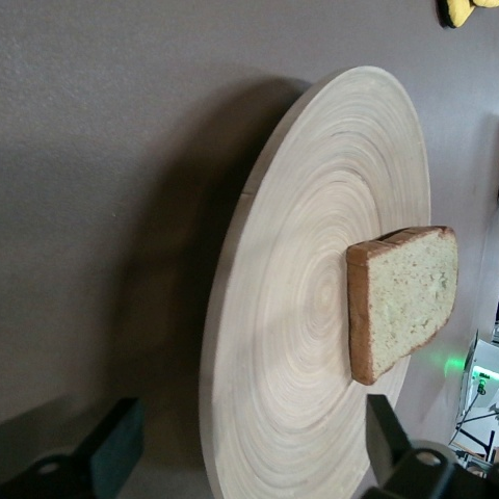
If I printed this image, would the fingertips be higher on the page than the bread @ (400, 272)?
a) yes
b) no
b)
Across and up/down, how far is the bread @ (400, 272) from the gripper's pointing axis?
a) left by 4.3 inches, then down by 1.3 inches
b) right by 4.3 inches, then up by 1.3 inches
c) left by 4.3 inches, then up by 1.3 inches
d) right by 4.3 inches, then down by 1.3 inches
b)
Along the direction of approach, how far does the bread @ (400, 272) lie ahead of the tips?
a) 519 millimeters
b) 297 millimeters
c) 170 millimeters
c)
